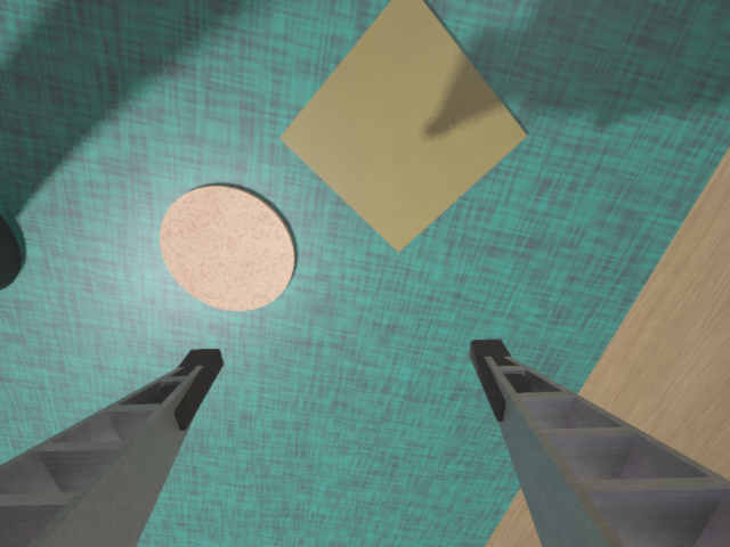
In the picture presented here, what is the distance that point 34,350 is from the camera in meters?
0.29

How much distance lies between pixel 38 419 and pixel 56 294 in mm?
149

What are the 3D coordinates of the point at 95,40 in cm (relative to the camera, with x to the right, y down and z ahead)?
(-15.2, -13.1, 19.4)

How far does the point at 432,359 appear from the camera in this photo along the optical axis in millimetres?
282

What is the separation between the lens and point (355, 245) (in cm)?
24.2

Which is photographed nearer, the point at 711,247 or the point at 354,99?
the point at 354,99

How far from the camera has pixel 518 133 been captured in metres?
0.21

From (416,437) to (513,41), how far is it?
0.31m

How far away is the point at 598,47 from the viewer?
0.19m

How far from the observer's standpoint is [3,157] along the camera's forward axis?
221 mm

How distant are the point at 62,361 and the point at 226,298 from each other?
0.543ft

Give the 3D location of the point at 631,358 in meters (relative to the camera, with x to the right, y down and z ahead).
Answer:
(1.105, 0.353, 1.426)

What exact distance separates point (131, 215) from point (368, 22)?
0.641 feet

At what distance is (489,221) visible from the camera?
233mm

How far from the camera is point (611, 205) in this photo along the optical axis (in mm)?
227

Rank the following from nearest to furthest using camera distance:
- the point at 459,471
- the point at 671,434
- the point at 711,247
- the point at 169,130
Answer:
the point at 169,130
the point at 459,471
the point at 711,247
the point at 671,434

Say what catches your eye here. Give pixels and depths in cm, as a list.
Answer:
- tile [403,124]: 20.5 cm
- coaster [227,247]: 24.0 cm

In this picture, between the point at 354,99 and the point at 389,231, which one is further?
the point at 389,231
